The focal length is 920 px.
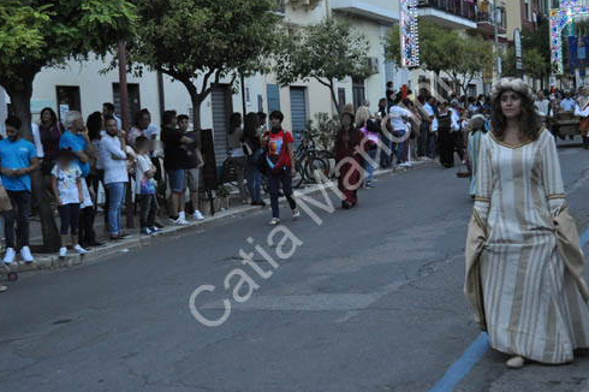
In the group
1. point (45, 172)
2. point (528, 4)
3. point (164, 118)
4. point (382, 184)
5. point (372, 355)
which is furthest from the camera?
point (528, 4)

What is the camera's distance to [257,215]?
54.5 ft

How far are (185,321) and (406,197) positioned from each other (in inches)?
377

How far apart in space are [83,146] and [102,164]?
93cm

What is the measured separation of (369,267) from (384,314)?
2381 mm

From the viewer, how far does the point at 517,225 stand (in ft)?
18.8

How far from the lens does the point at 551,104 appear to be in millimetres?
28645

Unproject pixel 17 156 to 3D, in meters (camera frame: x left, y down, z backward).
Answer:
(3.57, -0.50, -11.90)

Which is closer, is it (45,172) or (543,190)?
(543,190)

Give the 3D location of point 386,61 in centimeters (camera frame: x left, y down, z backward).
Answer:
(-365, -531, -3637)

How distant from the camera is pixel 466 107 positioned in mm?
26871

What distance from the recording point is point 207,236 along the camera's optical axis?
46.9ft

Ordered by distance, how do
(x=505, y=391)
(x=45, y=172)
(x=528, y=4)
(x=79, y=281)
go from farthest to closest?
(x=528, y=4)
(x=45, y=172)
(x=79, y=281)
(x=505, y=391)

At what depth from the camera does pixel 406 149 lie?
2490 centimetres

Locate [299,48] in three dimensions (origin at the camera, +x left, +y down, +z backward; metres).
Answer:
(-0.15, -3.99, -24.94)

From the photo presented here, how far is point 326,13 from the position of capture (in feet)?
105

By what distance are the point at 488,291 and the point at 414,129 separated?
20071mm

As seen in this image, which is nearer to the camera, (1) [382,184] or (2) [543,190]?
(2) [543,190]

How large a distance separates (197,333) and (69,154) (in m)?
5.71

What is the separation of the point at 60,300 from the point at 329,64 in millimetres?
16009

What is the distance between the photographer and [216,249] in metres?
12.5

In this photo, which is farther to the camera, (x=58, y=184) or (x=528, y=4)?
(x=528, y=4)

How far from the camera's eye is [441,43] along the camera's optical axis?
3483 cm
